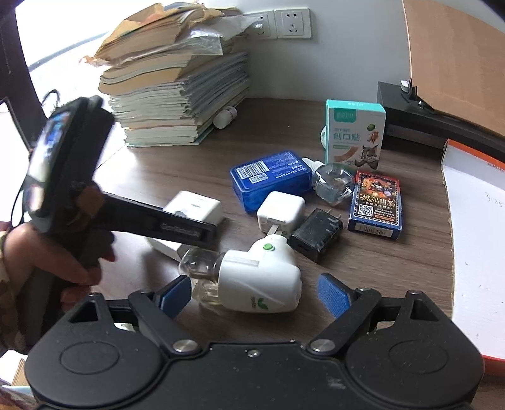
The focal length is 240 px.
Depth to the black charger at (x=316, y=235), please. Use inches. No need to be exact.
Depth: 8 inches.
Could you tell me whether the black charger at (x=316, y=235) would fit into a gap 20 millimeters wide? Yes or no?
no
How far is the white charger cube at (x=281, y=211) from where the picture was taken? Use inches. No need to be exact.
It's roughly 9 inches from the lens.
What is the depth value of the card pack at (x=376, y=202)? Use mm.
That's 231 millimeters.
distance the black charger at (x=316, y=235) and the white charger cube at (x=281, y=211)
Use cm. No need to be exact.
I'd say 4 centimeters.
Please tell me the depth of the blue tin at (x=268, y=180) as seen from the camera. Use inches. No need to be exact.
It's roughly 10 inches from the lens.
